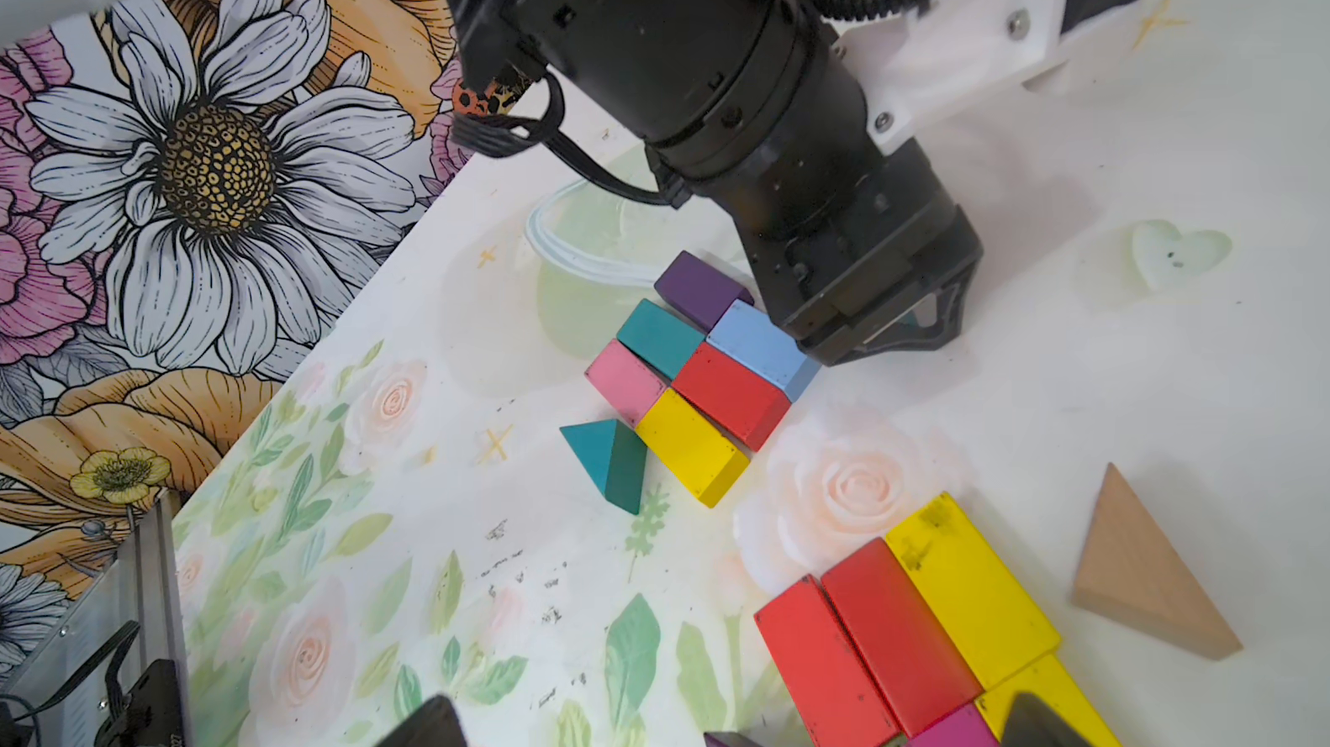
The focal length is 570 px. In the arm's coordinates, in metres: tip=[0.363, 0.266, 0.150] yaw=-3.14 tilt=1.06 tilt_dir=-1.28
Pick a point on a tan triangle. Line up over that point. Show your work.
Tan triangle: at (1138, 586)
Going straight down, the gripper lands at: (893, 737)
Error right in the image ≈ 0.080 m
Error up in the image ≈ 0.036 m
Image right, in the arm's axes = (cos(yaw), sin(yaw)) = (cos(-3.14), sin(-3.14)) = (-1.000, -0.002)
Image up, in the arm's axes = (-sin(yaw), cos(yaw)) = (0.002, -1.000)
Move = error right × image right + error up × image up = 0.080 × (-1.000, -0.002) + 0.036 × (0.002, -1.000) = (-0.080, -0.036) m
Target = tip + move = (0.363, 0.266) + (-0.080, -0.036) = (0.283, 0.230) m
Length of the move = √((-0.080)² + (-0.036)²) = 0.088 m
Lined up already (within 0.02 m)? 0.088 ≥ 0.02, so no
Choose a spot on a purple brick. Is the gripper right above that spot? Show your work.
Purple brick: at (695, 287)
Going straight down, the gripper lands at: (893, 737)
Error right in the image ≈ -0.083 m
Error up in the image ≈ 0.208 m
Image right, in the arm's axes = (cos(yaw), sin(yaw)) = (cos(-3.14), sin(-3.14)) = (-1.000, -0.002)
Image up, in the arm's axes = (-sin(yaw), cos(yaw)) = (0.002, -1.000)
Move = error right × image right + error up × image up = -0.083 × (-1.000, -0.002) + 0.208 × (0.002, -1.000) = (0.083, -0.208) m
Target = tip + move = (0.363, 0.266) + (0.083, -0.208) = (0.446, 0.058) m
Length of the move = √(0.083² + (-0.208)²) = 0.224 m
Lined up (within 0.02 m)? 0.224 ≥ 0.02, so no
